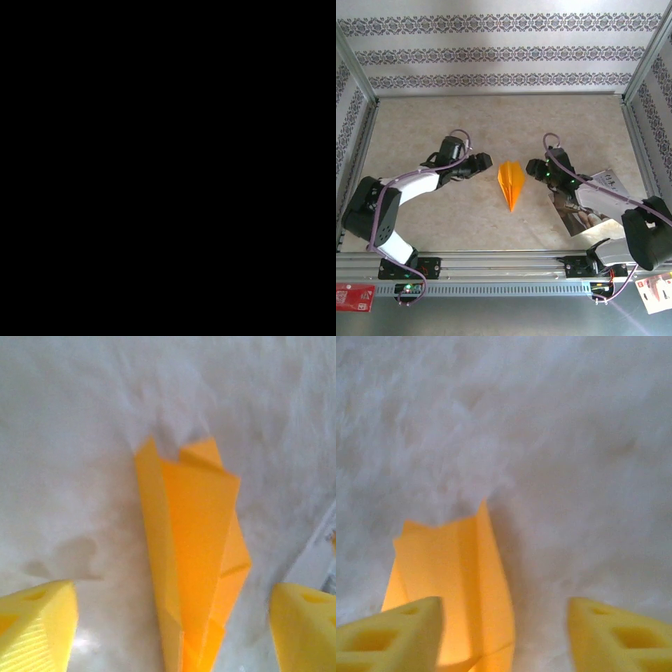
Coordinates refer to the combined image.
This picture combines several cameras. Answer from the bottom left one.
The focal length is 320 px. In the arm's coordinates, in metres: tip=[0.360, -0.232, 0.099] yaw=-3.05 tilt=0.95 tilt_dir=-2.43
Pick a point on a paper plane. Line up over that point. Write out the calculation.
Paper plane: at (196, 551)
Going straight down, the gripper lands at: (38, 557)
Gap right in the image ≈ 0.073 m
Gap up in the image ≈ -0.002 m
Image right, in the arm's axes = (cos(yaw), sin(yaw)) = (cos(-3.05), sin(-3.05)) = (-0.996, -0.091)
Image up, in the arm's axes = (-sin(yaw), cos(yaw)) = (0.091, -0.996)
Move = gap right × image right + gap up × image up = 0.073 × (-0.996, -0.091) + (-0.002) × (0.091, -0.996) = (-0.073, -0.005) m
New position = tip + move = (0.360, -0.232) + (-0.073, -0.005) = (0.287, -0.237) m
Length of the move = √((-0.073)² + (-0.005)²) = 0.073 m
Already lined up (within 0.02 m)? 0.073 ≥ 0.02, so no
